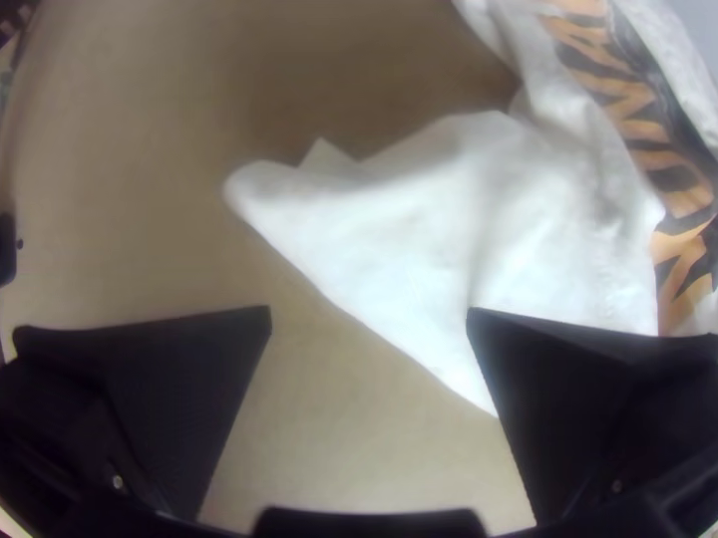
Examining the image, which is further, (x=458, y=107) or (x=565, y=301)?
(x=458, y=107)

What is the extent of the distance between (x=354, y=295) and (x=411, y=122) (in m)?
0.087

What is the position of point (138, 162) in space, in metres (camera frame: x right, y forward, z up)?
(-0.114, 0.143, 0.051)

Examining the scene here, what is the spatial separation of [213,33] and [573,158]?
205 millimetres

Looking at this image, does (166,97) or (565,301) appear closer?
(565,301)

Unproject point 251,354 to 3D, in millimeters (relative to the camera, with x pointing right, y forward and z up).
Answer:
(-33, 100, -27)

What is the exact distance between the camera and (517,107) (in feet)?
0.509

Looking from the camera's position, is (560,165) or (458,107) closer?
(560,165)

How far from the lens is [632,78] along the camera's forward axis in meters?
0.171

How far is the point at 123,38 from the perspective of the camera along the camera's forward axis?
0.489 ft

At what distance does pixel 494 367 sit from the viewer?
91 millimetres

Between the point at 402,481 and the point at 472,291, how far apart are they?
0.095 meters

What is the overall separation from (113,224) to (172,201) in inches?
1.47

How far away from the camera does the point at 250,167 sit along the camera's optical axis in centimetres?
14.6

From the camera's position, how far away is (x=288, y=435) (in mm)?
137

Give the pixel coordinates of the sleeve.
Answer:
(421, 229)

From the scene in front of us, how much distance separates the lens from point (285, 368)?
0.140m

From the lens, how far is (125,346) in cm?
5.2
